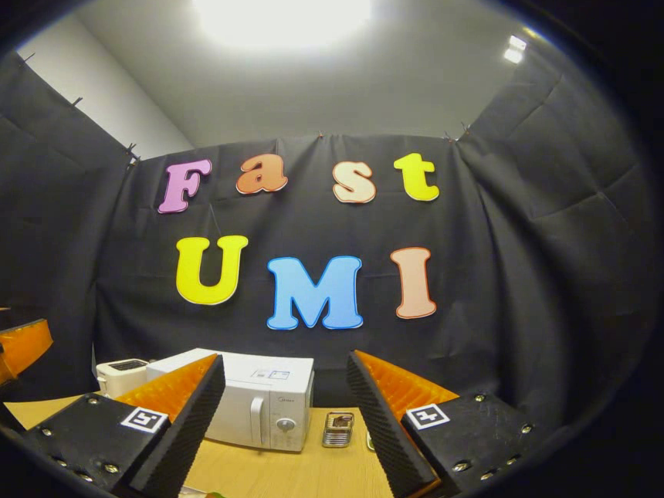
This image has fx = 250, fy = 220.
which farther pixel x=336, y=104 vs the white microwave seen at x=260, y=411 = pixel x=336, y=104
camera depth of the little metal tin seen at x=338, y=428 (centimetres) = 46.1
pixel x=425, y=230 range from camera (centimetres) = 95.7
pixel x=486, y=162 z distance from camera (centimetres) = 90.5
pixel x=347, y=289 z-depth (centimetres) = 87.1
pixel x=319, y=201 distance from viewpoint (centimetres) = 98.0
